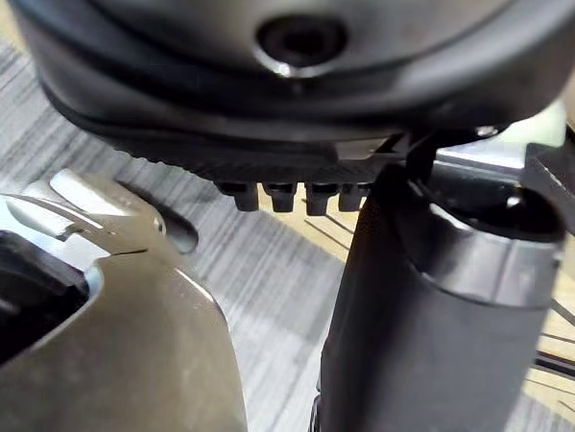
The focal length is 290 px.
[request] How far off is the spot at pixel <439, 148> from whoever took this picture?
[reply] The spot at pixel <439, 148> sits about 53 millimeters away.
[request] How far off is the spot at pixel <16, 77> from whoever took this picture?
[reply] The spot at pixel <16, 77> sits about 512 millimeters away.
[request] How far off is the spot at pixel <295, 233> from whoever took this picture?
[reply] The spot at pixel <295, 233> sits about 653 millimeters away.
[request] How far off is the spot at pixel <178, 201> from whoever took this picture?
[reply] The spot at pixel <178, 201> sits about 573 millimeters away.
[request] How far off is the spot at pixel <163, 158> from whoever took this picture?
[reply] The spot at pixel <163, 158> sits about 68 millimeters away.
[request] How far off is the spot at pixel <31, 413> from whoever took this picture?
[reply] The spot at pixel <31, 413> sits about 94 millimeters away.
